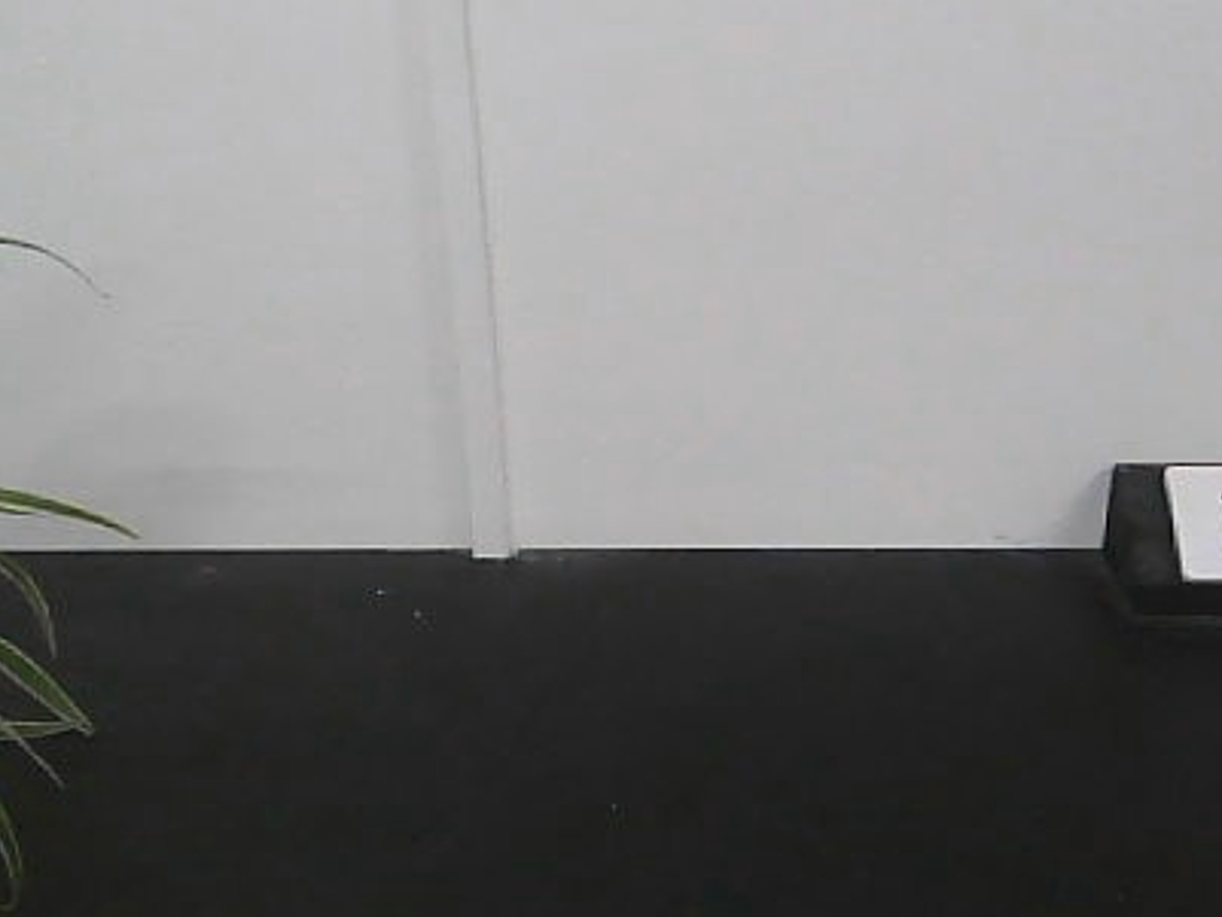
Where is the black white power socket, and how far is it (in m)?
(1177, 537), 0.990 m
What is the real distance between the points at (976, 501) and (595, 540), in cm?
27.1
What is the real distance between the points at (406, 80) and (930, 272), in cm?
35.4
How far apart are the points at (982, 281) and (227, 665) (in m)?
0.545
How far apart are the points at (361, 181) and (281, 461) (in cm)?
21.2
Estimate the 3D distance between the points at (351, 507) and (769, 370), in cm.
31.2
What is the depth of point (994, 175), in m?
0.955
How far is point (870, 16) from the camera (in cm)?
91.6
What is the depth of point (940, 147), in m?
0.947
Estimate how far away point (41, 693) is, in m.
0.893
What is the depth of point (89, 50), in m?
0.933
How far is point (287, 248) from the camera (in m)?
0.980
